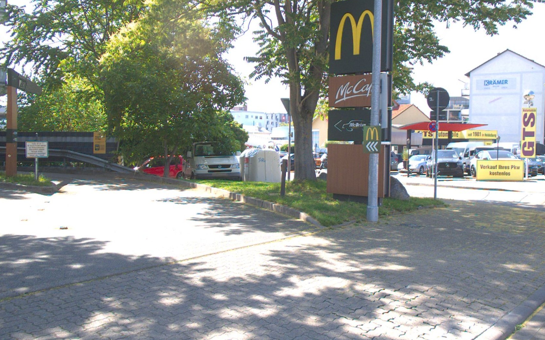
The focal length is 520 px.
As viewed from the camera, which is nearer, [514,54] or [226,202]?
[226,202]

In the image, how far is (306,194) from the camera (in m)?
12.3

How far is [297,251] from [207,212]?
391 cm

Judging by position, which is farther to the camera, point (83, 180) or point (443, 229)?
point (83, 180)

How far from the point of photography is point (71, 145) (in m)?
22.0

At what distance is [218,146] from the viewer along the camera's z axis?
67.3 feet

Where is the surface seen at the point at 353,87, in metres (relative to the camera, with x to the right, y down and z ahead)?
(1.81, -1.74, 11.53)

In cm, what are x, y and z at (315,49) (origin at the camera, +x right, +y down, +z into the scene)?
(106, -280, 1263)

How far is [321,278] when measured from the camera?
5.75 m

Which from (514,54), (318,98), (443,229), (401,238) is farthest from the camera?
(514,54)

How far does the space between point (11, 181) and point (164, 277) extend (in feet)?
38.0

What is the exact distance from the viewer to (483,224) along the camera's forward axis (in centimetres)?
1007

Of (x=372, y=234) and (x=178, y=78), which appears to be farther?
(x=178, y=78)

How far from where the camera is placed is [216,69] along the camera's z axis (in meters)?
22.0

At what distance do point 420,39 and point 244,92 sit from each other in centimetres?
1046

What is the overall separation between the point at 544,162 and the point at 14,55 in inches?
1400

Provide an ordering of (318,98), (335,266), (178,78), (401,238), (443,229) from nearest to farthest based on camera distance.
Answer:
(335,266), (401,238), (443,229), (318,98), (178,78)

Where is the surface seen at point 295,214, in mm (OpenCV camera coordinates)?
(447, 818, 10030)

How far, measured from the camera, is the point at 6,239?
7431 mm

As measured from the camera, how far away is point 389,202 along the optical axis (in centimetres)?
1178

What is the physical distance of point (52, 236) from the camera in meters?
7.86

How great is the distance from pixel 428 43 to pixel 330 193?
14.6 feet

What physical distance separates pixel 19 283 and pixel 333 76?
9026mm
